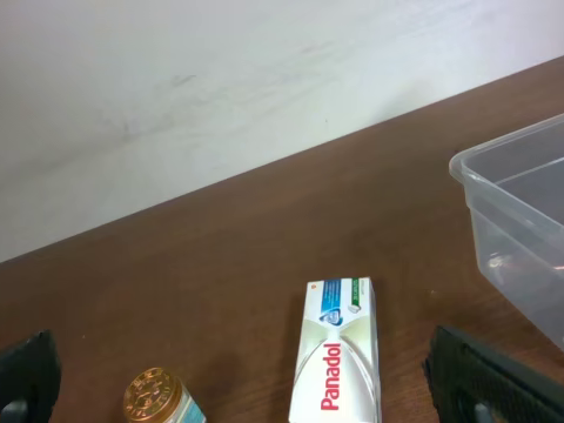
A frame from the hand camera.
After a horizontal flip of this frame, like a selfie preview, where would the container at x=158, y=401 appear: right or left? Right
If this picture were projected onto a screen, which side would the container at x=158, y=401 be on for the audience in front: left or right? Left
